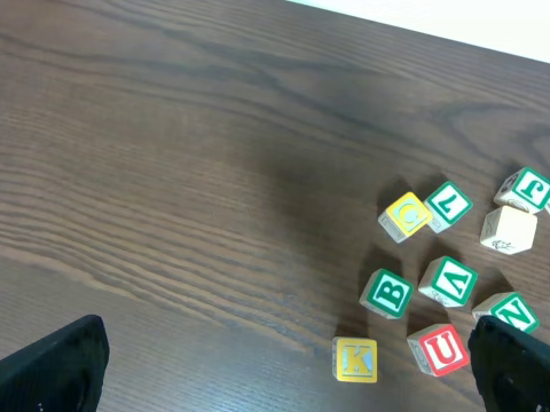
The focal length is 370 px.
Along the gripper's own axes, the cube located at column 441, row 356 is offset from the fingertips by 11.7 centimeters right, 15.1 centimeters down and 13.0 centimeters forward.
Measured sideways from the fingers, the position of the block located at column 510, row 224 is 18.6 centimeters right.
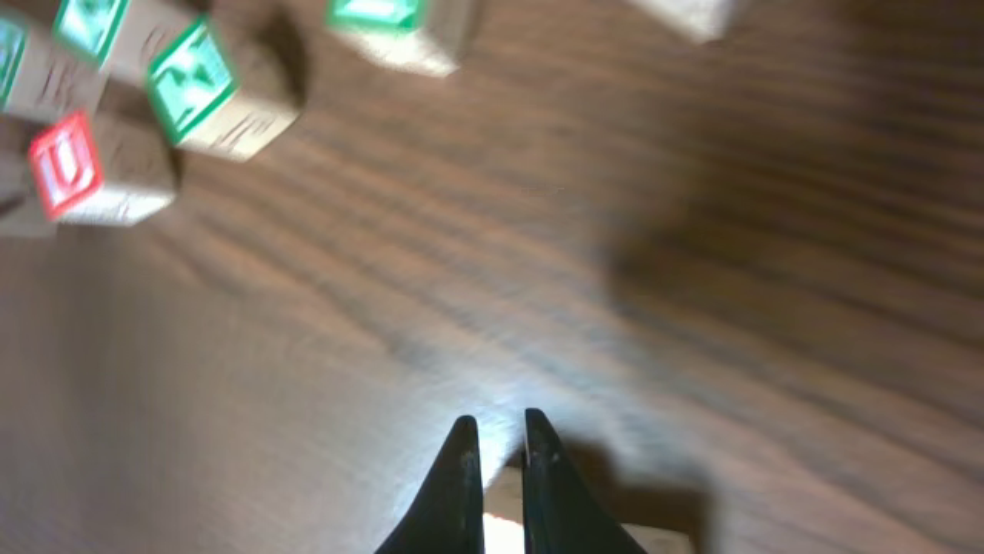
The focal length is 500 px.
Along the gripper's own axes, the cube located at column 223, row 102 is offset from the fingertips by 8.3 centimeters left, 5.6 centimeters up and 9.0 centimeters forward.
Measured sideways from the fingers, the position of the green block located at column 192, row 85 is 9.4 centimeters left.
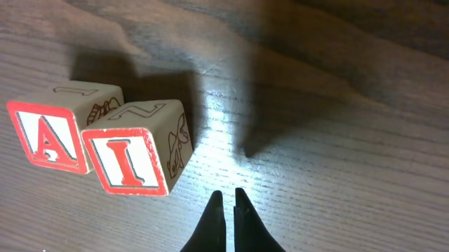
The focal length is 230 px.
Along the gripper's own axes, the block located at column 52, row 113 is offset from the fingertips by 6.3 centimeters left, 4.0 centimeters up and 0.6 centimeters forward.
